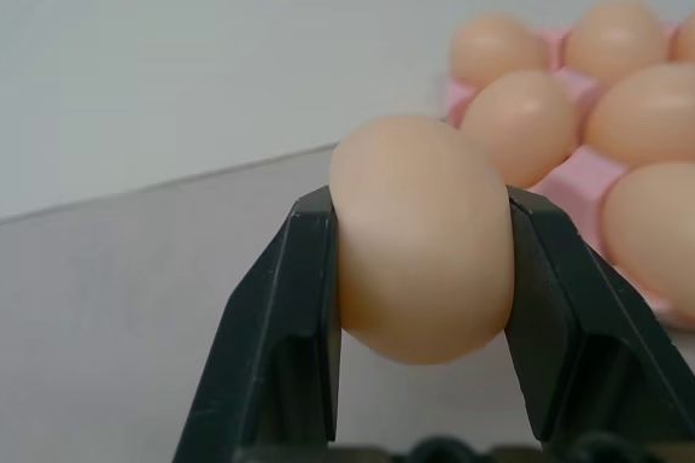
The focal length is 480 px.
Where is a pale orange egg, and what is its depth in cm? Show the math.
Position in the image: (619, 37)
Endpoints: (563, 61), (658, 19)
Size in the image = √((658 - 563)² + (61 - 19)²) = 104 px
Physical size ≈ 3.9 cm
Depth = focal length × physical size / size in the image = 480 × 3.9 / 104 = 18.0 cm
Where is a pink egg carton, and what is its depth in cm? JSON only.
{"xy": [579, 182], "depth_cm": 14.9}
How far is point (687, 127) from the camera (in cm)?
14.8
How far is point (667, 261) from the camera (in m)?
0.117
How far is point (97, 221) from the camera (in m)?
0.202
